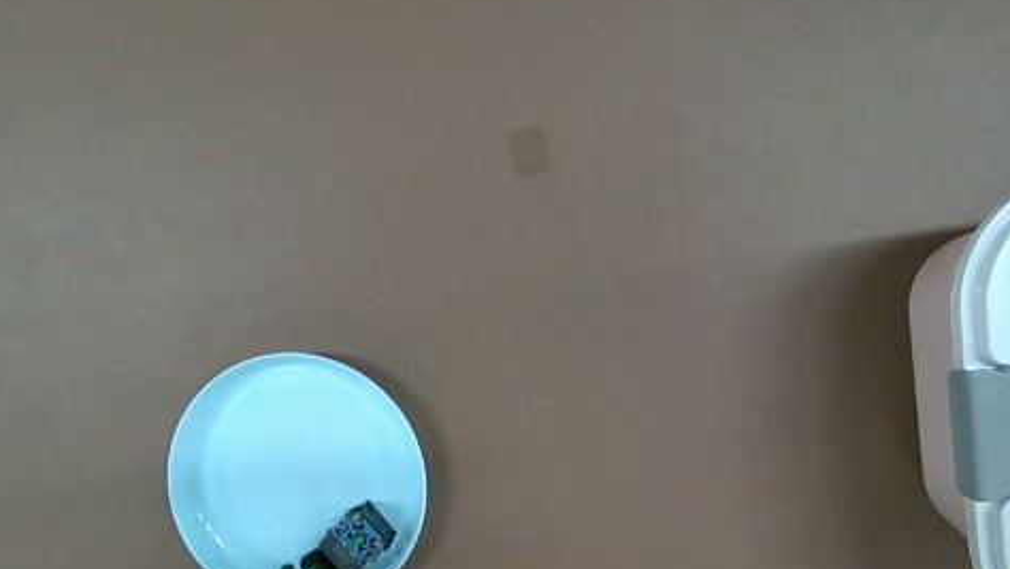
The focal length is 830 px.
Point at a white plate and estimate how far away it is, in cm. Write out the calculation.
Pixel: (292, 435)
Edge pixels: (169, 483), (425, 483)
Apparent span = 425 - 169 = 256 px
True span ≈ 18.5 cm
Distance = focal length · true span / apparent span = 830 · 18.5 / 256 = 60.0 cm
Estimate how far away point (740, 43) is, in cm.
53.3
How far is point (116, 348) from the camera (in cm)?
59.5
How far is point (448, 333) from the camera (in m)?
0.57
